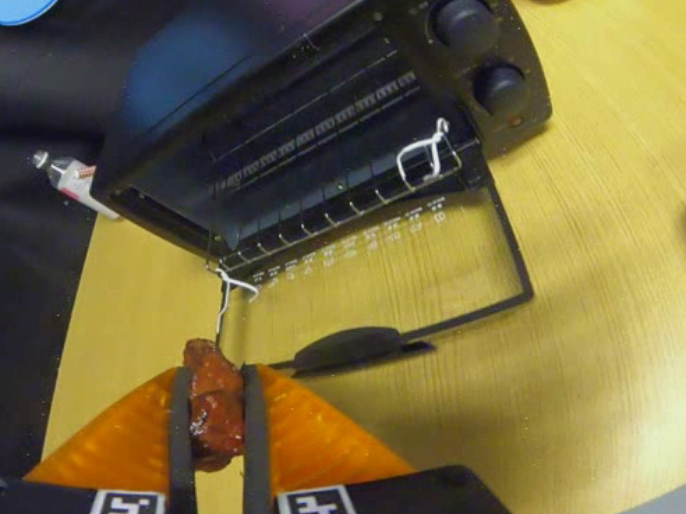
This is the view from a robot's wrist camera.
Query: For this image, is the spot at 498,374 less than 200 millimetres away from the camera?
Result: No.
Query: The spot at 226,243: more than 200 millimetres from the lens or not?
Result: Yes.
Query: Is the spot at 345,319 further back in the scene than the spot at 144,431?
Result: Yes.
Query: Which sits closer to the camera, the spot at 181,300 or the spot at 533,127, in this frame?
Result: spot at 533,127
Query: does the spot at 204,185 sit further than 620 millimetres away from the lens
Result: No.
Query: For the log: distance between the spot at 226,243 and the spot at 144,431? (Unit: mm) Number only.
Result: 334
Query: how far the spot at 498,374 from the spot at 204,185
(Unit: mm) Number only.
Result: 320
